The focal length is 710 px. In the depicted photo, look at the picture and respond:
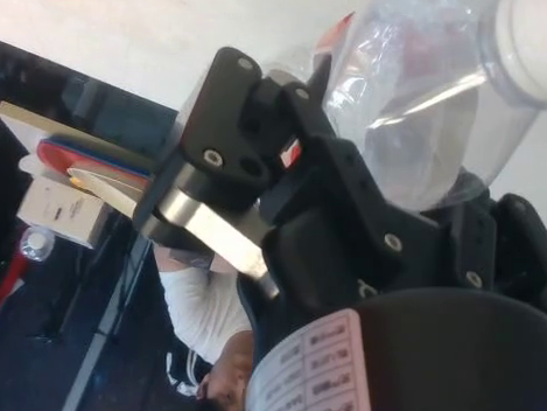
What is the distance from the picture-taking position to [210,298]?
1.905 m

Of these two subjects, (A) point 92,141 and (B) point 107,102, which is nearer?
(A) point 92,141

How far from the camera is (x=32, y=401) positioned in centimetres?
466.1

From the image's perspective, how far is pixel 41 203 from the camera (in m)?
1.425

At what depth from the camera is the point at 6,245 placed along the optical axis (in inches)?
106.46

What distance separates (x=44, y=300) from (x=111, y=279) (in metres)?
0.441

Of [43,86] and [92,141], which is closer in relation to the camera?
[92,141]

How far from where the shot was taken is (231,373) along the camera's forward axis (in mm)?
1743

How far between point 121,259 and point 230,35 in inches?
177.55

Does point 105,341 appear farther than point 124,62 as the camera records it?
Yes

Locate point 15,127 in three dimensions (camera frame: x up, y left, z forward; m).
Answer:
(0.141, 0.469, 1.295)

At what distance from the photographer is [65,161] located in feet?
4.241

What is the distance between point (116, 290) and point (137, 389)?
684 mm

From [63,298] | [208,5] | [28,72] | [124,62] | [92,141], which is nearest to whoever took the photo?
[208,5]

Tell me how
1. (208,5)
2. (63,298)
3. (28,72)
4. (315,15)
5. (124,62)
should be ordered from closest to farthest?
(315,15)
(208,5)
(124,62)
(28,72)
(63,298)

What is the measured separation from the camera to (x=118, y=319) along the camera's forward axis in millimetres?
4754

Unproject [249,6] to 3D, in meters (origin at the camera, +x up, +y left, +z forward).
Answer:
(0.110, 0.014, 0.391)

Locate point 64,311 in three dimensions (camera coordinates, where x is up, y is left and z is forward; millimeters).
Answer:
(-675, 1336, 4568)

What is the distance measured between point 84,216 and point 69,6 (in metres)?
0.999

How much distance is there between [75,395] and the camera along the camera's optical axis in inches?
185.82

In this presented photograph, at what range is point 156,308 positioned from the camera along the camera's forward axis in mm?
4781

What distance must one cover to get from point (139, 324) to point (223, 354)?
3083 millimetres

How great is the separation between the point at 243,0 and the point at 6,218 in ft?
8.248
